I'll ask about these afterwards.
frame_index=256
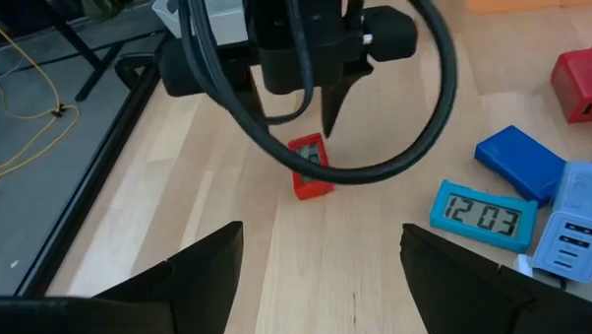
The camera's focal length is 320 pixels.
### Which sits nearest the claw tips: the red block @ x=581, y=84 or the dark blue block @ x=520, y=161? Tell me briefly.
Go with the dark blue block.

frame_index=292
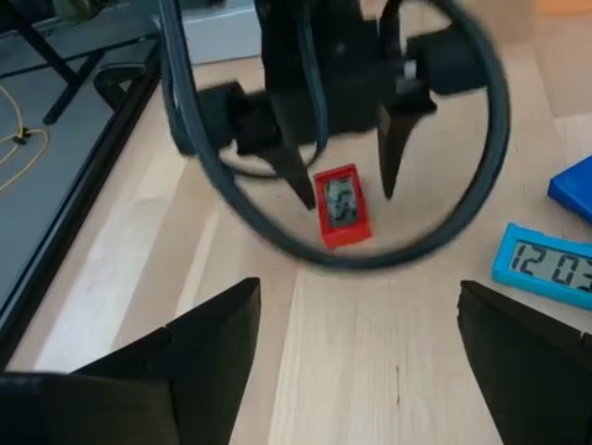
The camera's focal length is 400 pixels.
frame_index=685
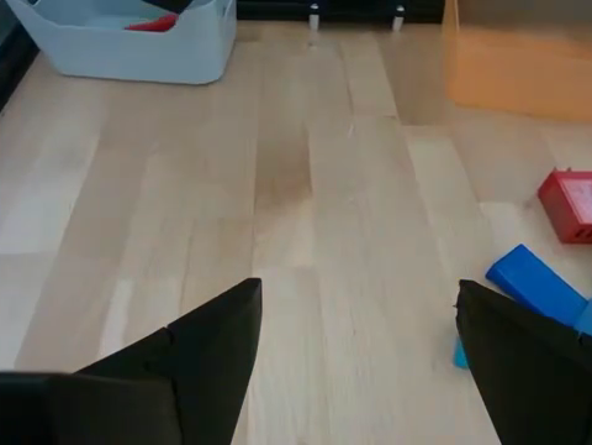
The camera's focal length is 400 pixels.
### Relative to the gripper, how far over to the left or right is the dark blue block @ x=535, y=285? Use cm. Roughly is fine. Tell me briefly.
14 centimeters to the right, more or less.

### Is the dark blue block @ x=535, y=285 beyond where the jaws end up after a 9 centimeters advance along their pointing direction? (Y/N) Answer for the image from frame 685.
Y

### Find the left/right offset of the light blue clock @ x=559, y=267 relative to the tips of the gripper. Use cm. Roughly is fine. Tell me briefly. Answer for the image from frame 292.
Just about 12 centimeters to the right.

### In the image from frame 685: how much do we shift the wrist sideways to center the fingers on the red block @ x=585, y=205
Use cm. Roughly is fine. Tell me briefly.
Should be 19 centimeters to the right.

